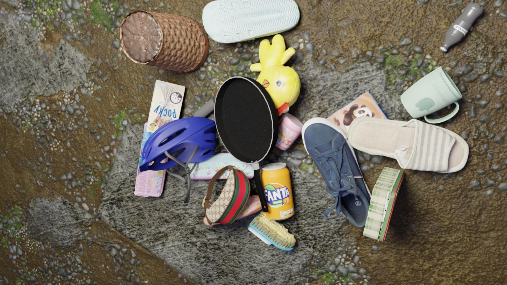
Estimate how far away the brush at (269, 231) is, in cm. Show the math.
Edges: (252, 220), (293, 247)
True span across the line of sight ≈ 13.8 cm
Span in the image = √((293 - 252)² + (247 - 220)²) = 49 px
Focal length ≈ 360 px
Distance from the camera = focal length · true span / span in the image = 360 · 13.8 / 49 = 101.4 cm
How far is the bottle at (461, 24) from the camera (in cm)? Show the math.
Edges: (478, 3), (442, 51)
True span across the line of sight ≈ 12.9 cm
Span in the image = √((478 - 442)² + (51 - 3)²) = 60 px
Distance from the camera = focal length · true span / span in the image = 360 · 12.9 / 60 = 77.4 cm
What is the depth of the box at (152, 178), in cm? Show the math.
Edges: (147, 122), (136, 195)
True span across the line of sight ≈ 22.8 cm
Span in the image = √((147 - 136)² + (195 - 122)²) = 74 px
Distance from the camera = focal length · true span / span in the image = 360 · 22.8 / 74 = 110.9 cm
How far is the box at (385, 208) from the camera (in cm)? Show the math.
Edges: (392, 168), (371, 238)
True span across the line of sight ≈ 16.6 cm
Span in the image = √((392 - 371)² + (238 - 168)²) = 73 px
Distance from the camera = focal length · true span / span in the image = 360 · 16.6 / 73 = 81.9 cm
